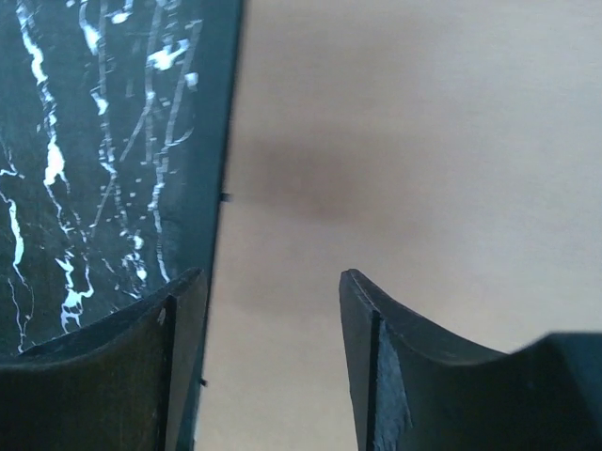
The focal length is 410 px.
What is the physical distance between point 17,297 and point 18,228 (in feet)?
0.190

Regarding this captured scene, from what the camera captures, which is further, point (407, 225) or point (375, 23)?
point (407, 225)

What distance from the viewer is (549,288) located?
0.209m

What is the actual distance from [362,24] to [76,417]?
0.599ft

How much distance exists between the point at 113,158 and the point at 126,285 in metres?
0.085

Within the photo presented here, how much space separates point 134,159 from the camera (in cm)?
23.1

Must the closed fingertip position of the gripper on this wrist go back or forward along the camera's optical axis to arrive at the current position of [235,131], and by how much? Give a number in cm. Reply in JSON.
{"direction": "forward", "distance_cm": 6.4}

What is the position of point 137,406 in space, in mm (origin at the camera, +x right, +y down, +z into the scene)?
(-34, 37, 82)

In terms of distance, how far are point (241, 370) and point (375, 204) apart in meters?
0.144

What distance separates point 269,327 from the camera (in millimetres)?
252

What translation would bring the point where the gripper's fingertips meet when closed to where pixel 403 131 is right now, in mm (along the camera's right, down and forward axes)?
(60, -64, 48)

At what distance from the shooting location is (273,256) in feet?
0.771

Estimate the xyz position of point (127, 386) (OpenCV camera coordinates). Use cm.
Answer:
(-3.4, 3.1, 7.7)

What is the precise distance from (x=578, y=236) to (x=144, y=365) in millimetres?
201

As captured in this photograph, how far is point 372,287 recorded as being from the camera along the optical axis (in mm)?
122

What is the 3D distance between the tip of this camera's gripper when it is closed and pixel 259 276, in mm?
94

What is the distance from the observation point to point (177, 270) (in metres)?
0.253

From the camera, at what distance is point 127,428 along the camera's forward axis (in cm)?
7.7

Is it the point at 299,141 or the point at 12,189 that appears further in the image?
the point at 12,189

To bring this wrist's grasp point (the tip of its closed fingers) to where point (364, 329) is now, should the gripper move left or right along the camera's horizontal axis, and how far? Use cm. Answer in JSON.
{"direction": "right", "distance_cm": 2.8}

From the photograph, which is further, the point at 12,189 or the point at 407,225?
the point at 12,189

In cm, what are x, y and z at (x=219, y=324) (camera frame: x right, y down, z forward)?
(-5.2, 6.4, 25.9)

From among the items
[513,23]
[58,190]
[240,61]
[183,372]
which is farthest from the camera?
[58,190]

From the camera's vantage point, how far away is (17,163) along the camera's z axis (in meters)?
0.249

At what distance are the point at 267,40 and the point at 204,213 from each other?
9.9 centimetres

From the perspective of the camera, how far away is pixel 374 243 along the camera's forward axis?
0.722 feet

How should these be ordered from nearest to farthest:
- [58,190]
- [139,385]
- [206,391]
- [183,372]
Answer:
[139,385]
[183,372]
[58,190]
[206,391]
